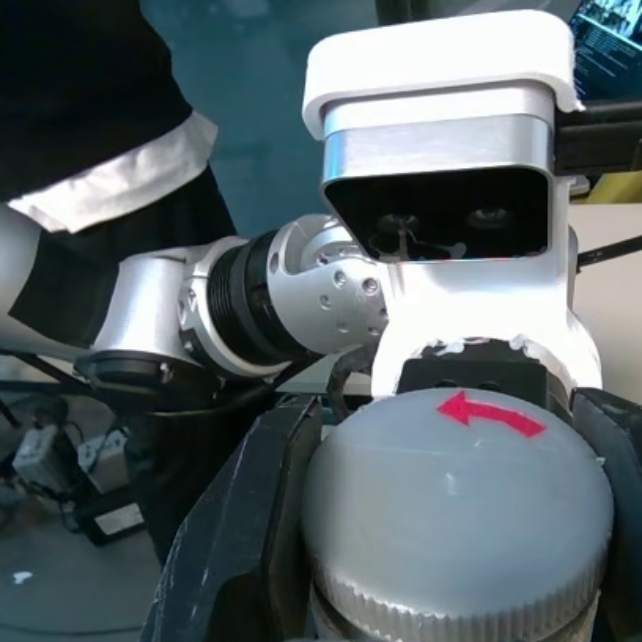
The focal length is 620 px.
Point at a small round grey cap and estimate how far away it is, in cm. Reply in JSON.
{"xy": [457, 526], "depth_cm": 9.3}
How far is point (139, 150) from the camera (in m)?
0.810
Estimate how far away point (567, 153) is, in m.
0.127
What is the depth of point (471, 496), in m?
0.097
